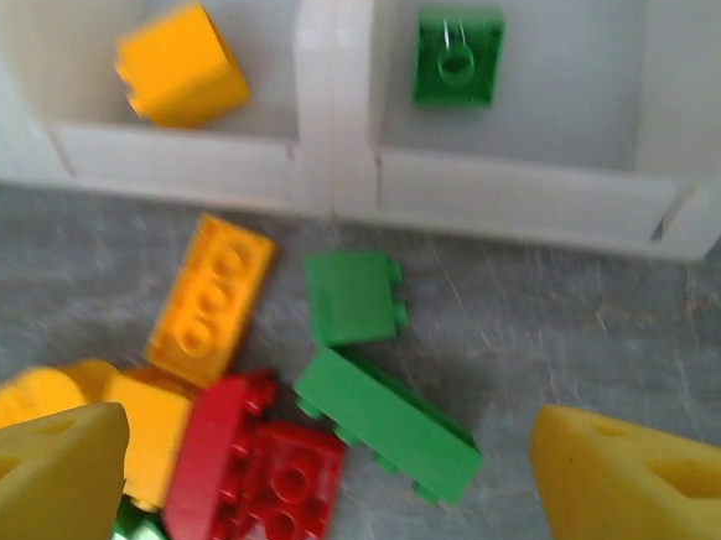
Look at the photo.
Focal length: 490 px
Putting the small green brick @ (353, 306) into the spot the orange-yellow brick @ (202, 325) currently occupies means moving it which way in the image, right or left?
A: right B: left
B: left
Which direction, left or right as seen by the camera, moves the orange-yellow brick @ (202, 325) horizontally farther from the small green brick @ (353, 306)?
A: right B: left
B: left
